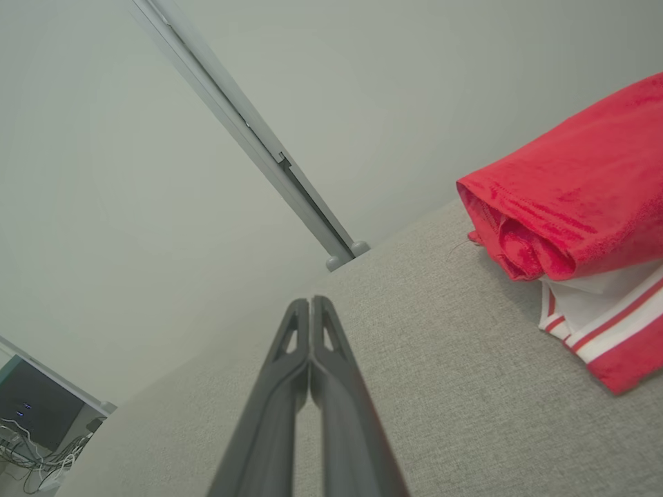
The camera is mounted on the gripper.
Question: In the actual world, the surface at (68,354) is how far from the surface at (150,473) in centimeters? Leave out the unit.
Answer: 89.3

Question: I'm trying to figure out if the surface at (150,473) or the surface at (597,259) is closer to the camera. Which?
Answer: surface at (597,259)

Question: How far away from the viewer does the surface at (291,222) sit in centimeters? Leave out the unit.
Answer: 79.1

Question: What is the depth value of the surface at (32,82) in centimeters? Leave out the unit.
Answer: 64.0

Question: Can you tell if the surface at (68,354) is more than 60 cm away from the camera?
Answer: yes

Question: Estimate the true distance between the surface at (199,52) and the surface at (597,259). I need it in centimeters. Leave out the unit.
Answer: 69.8

